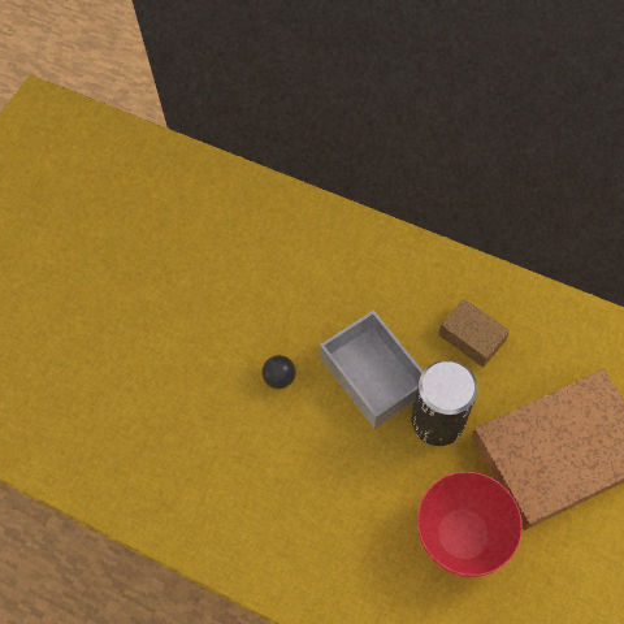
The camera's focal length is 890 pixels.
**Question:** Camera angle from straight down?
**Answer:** 26°

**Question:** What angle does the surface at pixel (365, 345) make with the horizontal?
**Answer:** 0°

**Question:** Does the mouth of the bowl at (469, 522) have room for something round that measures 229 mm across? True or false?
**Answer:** false

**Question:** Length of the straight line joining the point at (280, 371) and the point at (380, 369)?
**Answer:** 132 mm

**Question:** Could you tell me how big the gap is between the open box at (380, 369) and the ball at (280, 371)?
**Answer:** 38 mm

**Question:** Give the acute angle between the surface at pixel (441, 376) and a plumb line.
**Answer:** 90°

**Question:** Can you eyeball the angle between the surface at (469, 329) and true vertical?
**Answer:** 90°

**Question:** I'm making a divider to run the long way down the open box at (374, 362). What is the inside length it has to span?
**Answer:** 109 mm

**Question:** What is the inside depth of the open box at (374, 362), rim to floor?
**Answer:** 40 mm

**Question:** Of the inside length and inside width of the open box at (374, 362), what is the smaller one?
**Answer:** 76 mm

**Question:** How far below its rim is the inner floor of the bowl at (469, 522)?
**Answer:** 59 mm

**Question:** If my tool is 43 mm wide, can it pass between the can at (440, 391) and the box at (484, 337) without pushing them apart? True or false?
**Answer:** true

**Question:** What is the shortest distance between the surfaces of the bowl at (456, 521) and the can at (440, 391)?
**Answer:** 50 mm

